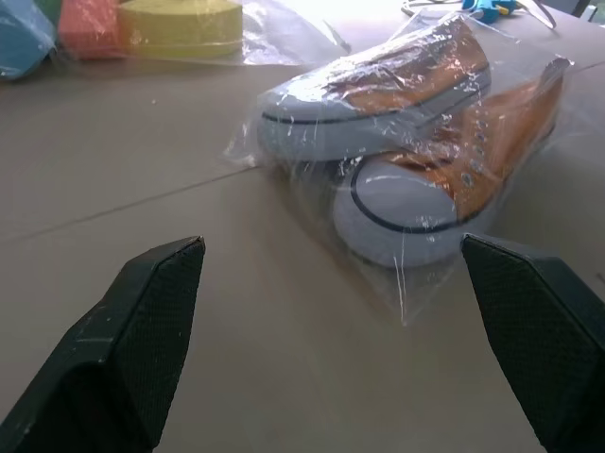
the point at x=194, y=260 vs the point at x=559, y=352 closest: The point at x=559, y=352.
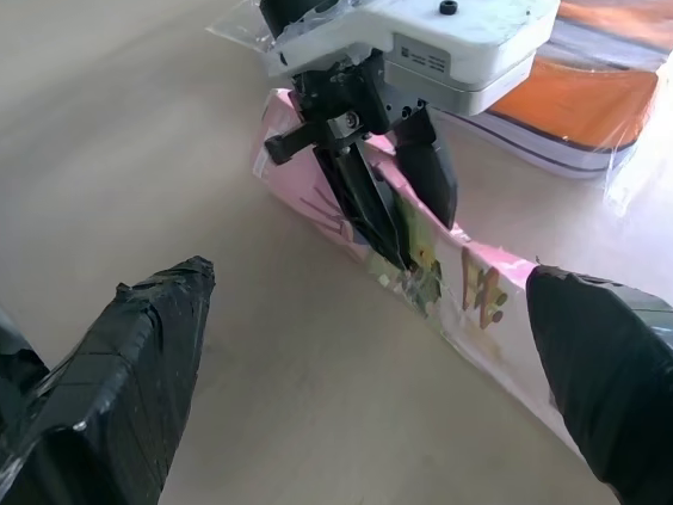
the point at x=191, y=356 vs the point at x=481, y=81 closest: The point at x=191, y=356.
